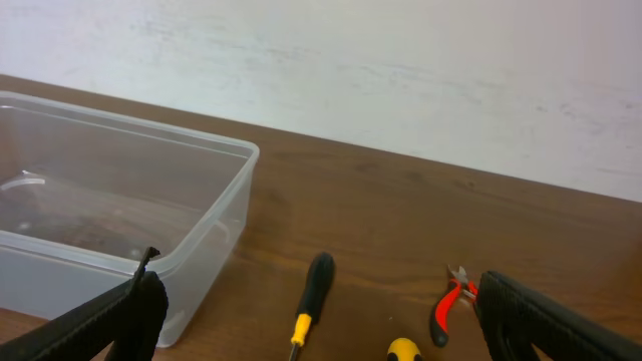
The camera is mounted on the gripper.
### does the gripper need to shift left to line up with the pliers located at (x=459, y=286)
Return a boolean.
false

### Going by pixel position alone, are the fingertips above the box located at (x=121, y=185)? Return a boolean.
false

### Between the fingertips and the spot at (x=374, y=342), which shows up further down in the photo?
the spot at (x=374, y=342)

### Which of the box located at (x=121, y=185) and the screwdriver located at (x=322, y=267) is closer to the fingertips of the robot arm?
the screwdriver

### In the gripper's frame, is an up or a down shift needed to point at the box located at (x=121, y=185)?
down

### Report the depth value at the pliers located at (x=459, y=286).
13.3 inches

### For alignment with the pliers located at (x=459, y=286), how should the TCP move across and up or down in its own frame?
right 5.8 inches and down 6.7 inches

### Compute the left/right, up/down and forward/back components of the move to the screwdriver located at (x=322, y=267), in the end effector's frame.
right 0.1 inches, down 5.7 inches and forward 7.4 inches

